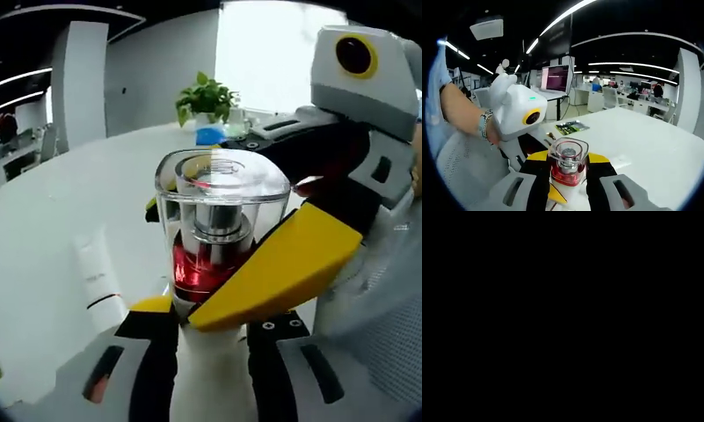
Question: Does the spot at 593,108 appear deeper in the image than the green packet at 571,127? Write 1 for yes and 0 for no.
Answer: 1

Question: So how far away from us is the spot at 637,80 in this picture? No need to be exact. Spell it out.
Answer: four hundred seven centimetres

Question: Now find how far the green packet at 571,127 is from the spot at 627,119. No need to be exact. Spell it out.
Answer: forty-nine centimetres

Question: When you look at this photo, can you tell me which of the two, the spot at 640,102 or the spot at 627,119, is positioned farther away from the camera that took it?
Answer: the spot at 640,102

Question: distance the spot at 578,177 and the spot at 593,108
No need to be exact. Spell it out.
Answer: two hundred ninety-two centimetres

